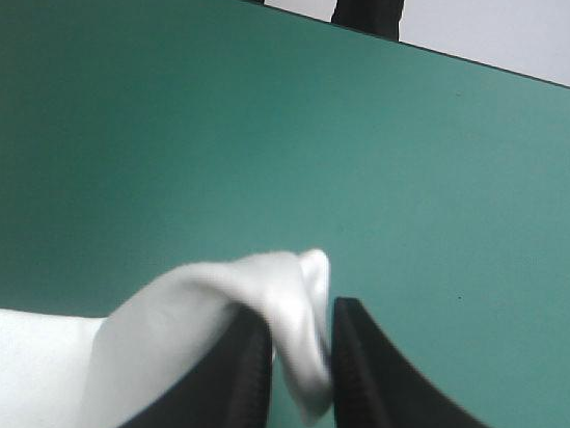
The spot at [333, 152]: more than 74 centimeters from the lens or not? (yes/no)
No
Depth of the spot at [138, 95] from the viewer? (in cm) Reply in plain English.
Seen from the camera, the spot at [138, 95] lies at a depth of 30.6 centimeters.
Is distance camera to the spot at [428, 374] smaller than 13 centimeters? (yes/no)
No
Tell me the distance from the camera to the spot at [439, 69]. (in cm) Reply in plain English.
Seen from the camera, the spot at [439, 69] lies at a depth of 34.0 centimeters.
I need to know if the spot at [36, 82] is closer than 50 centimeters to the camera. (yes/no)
Yes
